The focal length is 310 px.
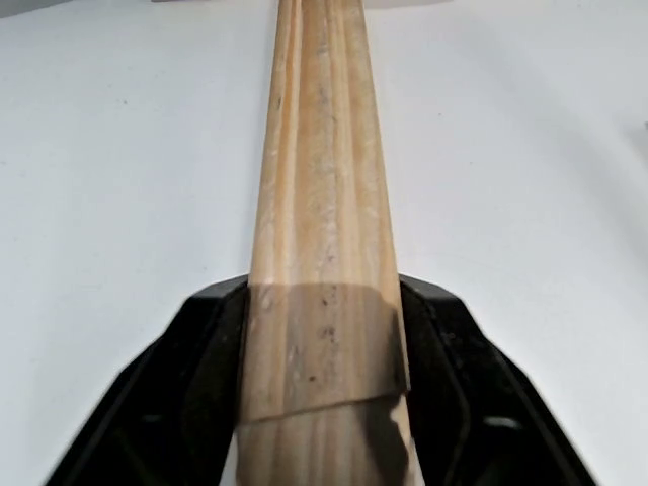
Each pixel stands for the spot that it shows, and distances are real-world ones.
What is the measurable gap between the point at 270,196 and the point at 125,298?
0.178ft

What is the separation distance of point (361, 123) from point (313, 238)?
0.151 ft

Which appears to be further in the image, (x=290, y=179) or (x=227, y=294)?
(x=290, y=179)

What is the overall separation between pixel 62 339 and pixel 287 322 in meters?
0.068

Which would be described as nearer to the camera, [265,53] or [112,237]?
[112,237]

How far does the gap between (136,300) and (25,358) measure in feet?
0.110

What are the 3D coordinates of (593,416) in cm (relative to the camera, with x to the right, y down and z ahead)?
(6.9, 3.9, 7.7)

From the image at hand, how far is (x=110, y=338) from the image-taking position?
88 millimetres

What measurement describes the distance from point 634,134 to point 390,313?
13.0cm

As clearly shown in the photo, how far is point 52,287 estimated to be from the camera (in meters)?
0.098

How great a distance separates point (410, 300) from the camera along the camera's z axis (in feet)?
0.255

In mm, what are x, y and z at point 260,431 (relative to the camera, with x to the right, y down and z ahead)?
(-14, 39, 70)

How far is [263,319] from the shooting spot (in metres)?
0.080

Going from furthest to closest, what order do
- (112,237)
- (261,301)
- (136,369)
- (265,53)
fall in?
(265,53) → (112,237) → (261,301) → (136,369)

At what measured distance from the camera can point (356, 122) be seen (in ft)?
0.341

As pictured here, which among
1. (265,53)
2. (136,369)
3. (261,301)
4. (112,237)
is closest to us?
(136,369)

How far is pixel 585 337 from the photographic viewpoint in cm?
8.7

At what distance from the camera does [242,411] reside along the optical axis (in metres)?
0.073

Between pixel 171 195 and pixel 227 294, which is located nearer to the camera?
pixel 227 294

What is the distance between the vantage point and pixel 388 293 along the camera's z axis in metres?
0.083

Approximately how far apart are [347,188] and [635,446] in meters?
0.100

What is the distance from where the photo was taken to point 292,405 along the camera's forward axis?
7.1cm

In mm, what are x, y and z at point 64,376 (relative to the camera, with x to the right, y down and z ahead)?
(-71, 32, 84)
